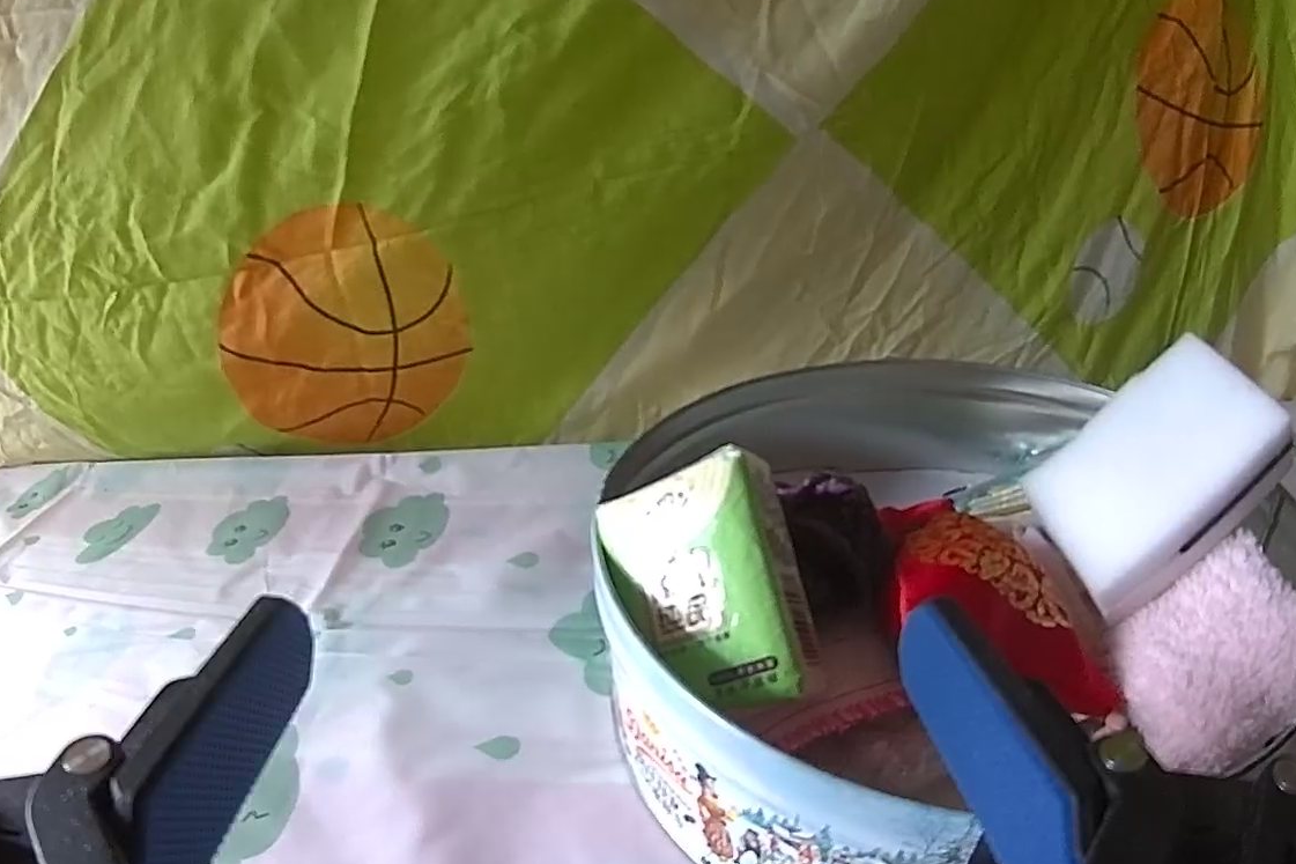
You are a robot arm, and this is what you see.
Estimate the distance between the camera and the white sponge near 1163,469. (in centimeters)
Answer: Approximately 16.4 centimeters.
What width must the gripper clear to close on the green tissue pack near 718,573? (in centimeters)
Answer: Approximately 4.7 centimeters.
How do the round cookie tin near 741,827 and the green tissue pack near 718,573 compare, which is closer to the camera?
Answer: The round cookie tin.
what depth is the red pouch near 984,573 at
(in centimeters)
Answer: Approximately 16.9 centimeters.
